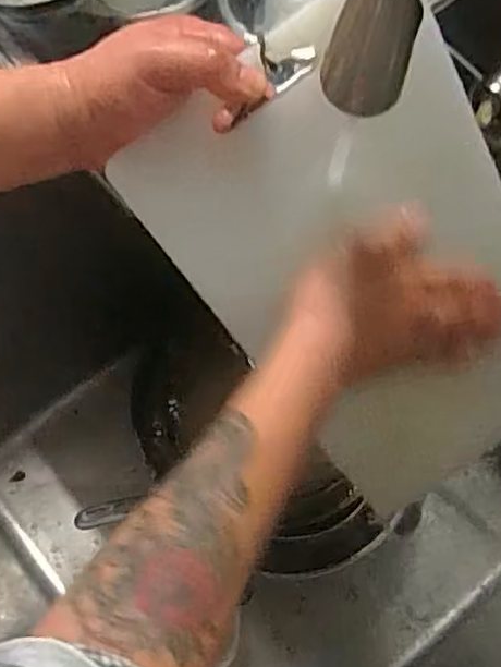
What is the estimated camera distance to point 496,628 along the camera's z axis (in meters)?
0.777

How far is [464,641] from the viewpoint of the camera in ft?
2.569

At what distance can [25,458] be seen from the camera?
93.4cm

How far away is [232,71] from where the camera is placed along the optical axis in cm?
41.6

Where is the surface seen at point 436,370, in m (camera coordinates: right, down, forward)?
(0.155, 0.033, 0.544)

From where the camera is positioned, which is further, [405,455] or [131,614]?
[405,455]

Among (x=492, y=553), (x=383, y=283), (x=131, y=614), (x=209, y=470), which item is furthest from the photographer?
(x=492, y=553)

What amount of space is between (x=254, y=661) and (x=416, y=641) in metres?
0.211

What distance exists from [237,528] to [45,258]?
21.68 inches

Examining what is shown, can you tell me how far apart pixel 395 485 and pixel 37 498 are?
534mm

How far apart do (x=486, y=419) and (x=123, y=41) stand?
424 millimetres

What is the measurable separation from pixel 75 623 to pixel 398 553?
0.597 meters

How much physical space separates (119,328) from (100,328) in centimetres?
2.4

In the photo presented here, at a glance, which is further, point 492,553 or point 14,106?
point 492,553

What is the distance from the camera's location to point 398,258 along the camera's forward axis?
0.476 metres

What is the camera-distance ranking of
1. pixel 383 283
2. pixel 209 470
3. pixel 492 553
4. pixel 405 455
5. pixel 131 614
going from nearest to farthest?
1. pixel 131 614
2. pixel 209 470
3. pixel 383 283
4. pixel 405 455
5. pixel 492 553

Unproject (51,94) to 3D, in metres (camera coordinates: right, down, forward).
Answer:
(-0.115, -0.136, 0.418)

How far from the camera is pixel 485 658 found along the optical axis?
75.3 centimetres

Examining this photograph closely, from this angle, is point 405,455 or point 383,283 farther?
point 405,455

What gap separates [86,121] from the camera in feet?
1.384

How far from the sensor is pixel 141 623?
33.2cm

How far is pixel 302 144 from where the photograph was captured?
1.516ft

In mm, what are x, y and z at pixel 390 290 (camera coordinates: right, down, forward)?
(102, -28, 483)
